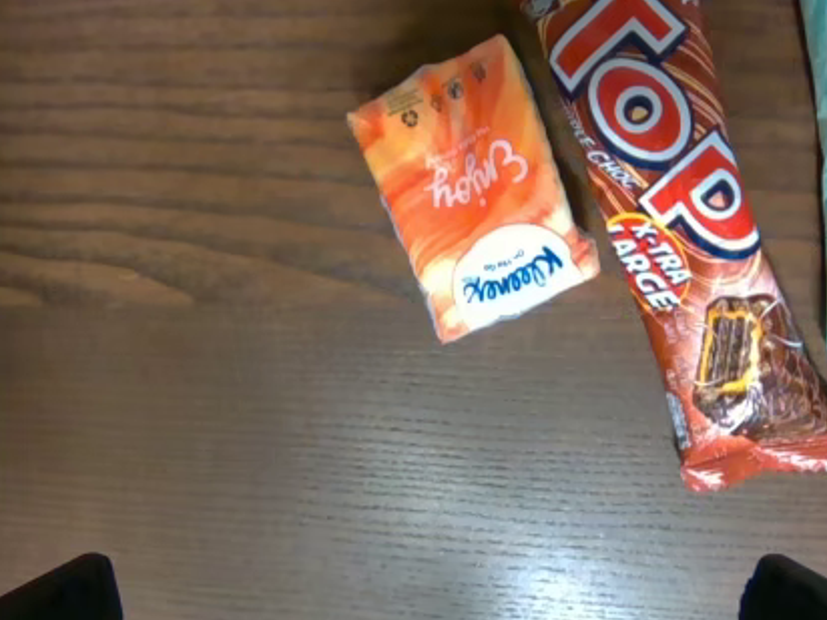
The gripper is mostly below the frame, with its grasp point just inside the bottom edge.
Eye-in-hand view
How far in front of the tool tip does the orange packet at (452, 139) sit along the gripper's pointing direction, ignoring sideways offset in millimeters? A rough figure will do. Digits only.
121

What's the planar correction from the current tool axis to the orange packet at (452, 139) in millimeters? A rough figure will do. Digits only. Use signs: + is right and up.
7, 47

